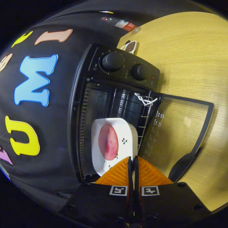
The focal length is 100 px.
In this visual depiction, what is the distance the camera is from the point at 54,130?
58.3 cm

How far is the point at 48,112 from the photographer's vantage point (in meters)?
0.55

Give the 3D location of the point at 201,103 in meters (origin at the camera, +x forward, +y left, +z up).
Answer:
(0.108, -0.121, 0.019)

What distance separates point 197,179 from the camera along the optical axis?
113mm

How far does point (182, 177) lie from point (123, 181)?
0.17 metres

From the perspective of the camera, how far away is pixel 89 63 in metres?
0.14

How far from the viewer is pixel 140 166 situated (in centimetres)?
10.5

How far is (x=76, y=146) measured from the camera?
0.582ft

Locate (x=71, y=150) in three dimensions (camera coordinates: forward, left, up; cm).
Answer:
(17.6, 8.5, -7.8)

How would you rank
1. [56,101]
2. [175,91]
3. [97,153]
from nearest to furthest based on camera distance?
[175,91], [97,153], [56,101]

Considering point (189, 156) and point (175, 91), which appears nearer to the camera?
point (189, 156)

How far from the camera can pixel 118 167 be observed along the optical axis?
109 mm

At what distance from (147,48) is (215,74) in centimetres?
24.1

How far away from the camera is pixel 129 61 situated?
17.0 centimetres

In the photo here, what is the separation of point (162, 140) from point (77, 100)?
0.20 metres

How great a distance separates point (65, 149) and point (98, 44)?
70.5cm

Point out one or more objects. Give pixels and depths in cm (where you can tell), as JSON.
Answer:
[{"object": "white square plate", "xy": [124, 130], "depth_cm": 16.2}, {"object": "wire rack", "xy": [146, 111]}, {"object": "black toaster oven", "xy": [127, 68], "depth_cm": 17.3}, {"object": "plastic bottle", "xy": [120, 22]}]

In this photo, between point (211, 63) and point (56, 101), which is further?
point (56, 101)
